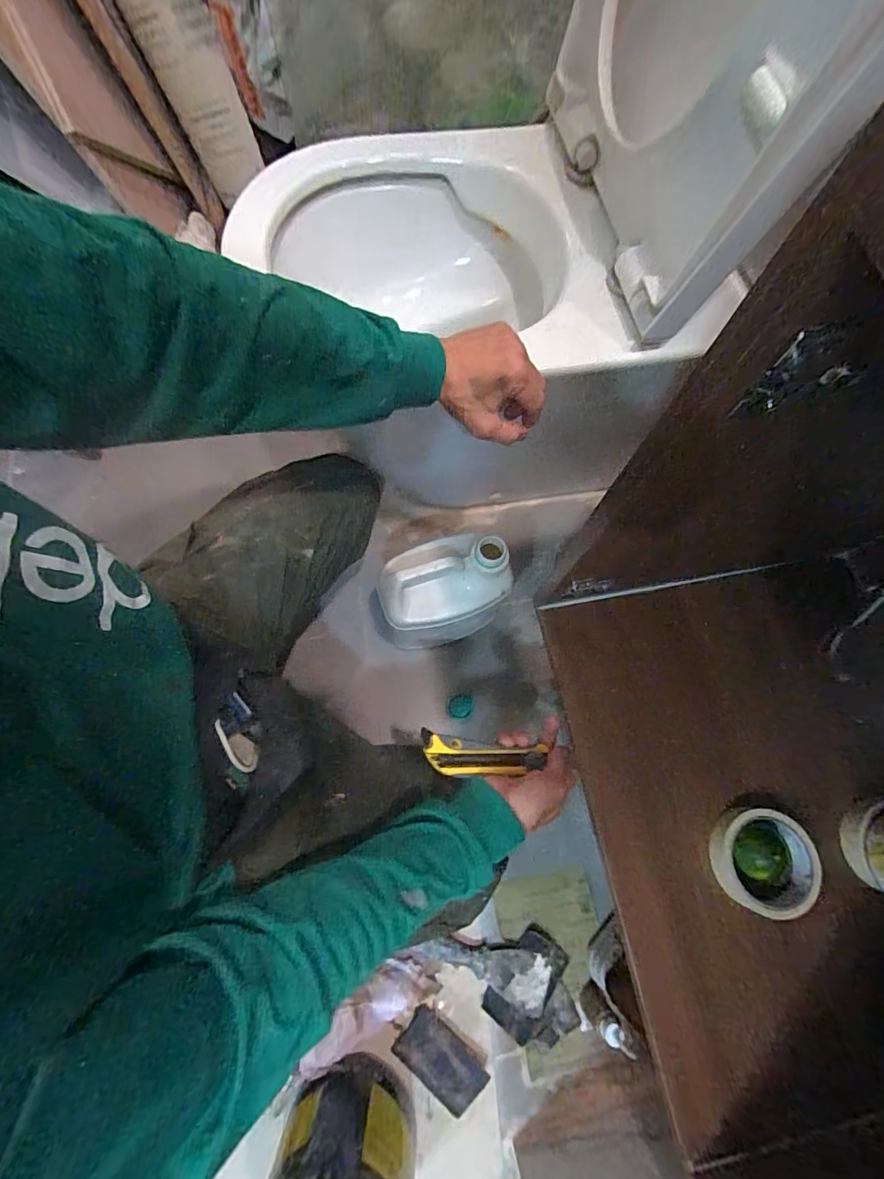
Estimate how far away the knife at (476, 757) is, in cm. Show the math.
Opposite edges: (421, 751), (545, 766)
True size across the line of sight ≈ 12.9 cm
Apparent size = sqrt((545 - 421)^2 + (766 - 751)^2) = 125 px
Focal length ≈ 470 px
Depth = focal length * true size / apparent size = 470 * 12.9 / 125 = 48.5 cm
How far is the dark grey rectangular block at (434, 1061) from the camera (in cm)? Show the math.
Opposite edges: (407, 1024), (478, 1096)
True size across the line of sight ≈ 13.3 cm
Apparent size = sqrt((478 - 407)^2 + (1096 - 1024)^2) = 101 px
Depth = focal length * true size / apparent size = 470 * 13.3 / 101 = 61.9 cm
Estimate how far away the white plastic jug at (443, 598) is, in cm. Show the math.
Opposite edges: (375, 590), (511, 590)
True size across the line of sight ≈ 20.2 cm
Apparent size = 511 - 375 = 136 px
Depth = focal length * true size / apparent size = 470 * 20.2 / 136 = 69.8 cm
